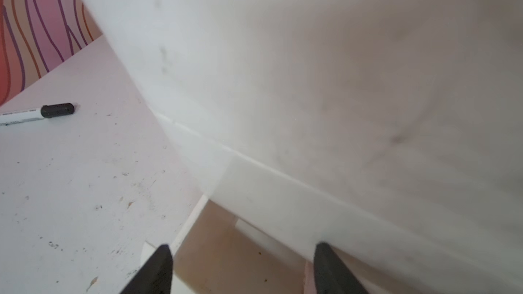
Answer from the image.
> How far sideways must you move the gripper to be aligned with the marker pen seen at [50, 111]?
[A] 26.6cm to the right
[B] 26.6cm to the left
B
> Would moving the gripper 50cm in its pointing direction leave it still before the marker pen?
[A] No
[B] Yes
A
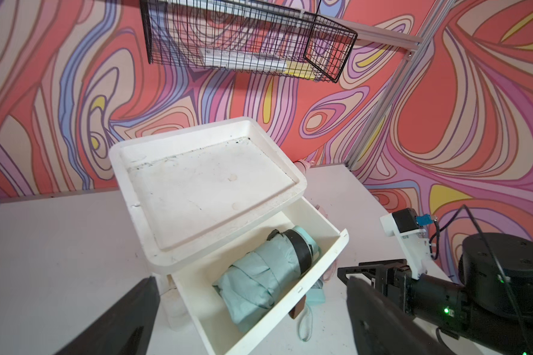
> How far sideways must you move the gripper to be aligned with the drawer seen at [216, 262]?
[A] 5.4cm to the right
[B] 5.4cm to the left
B
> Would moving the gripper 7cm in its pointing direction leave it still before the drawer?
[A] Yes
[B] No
A
